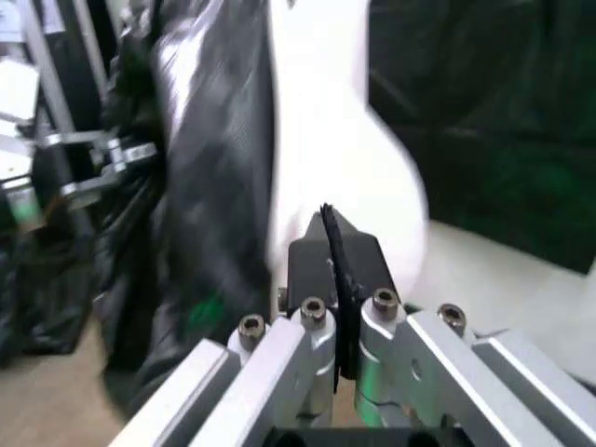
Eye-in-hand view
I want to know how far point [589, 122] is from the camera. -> 32.2 cm
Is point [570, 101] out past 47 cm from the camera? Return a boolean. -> false
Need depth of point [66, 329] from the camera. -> 62.3 cm
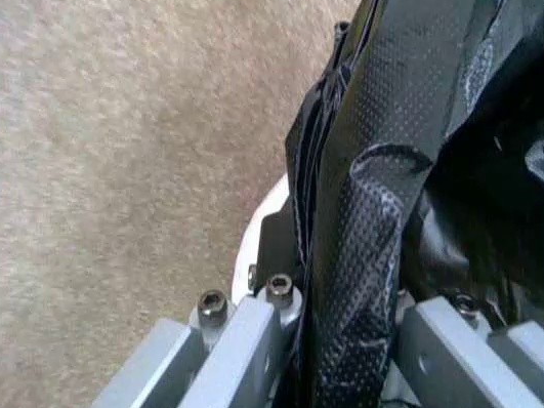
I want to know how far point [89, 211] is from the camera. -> 26.9 cm
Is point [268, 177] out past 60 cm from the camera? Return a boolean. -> false
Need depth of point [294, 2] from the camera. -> 36.4 cm
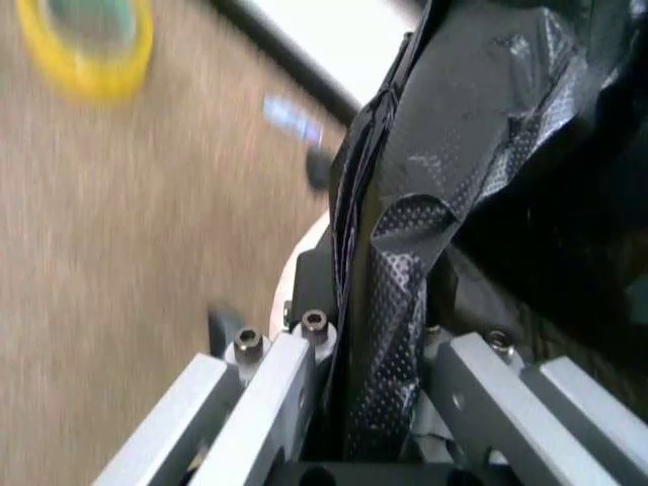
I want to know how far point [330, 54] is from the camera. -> 48.7 cm
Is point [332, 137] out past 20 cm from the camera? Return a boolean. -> true
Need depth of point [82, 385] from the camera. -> 30.7 cm
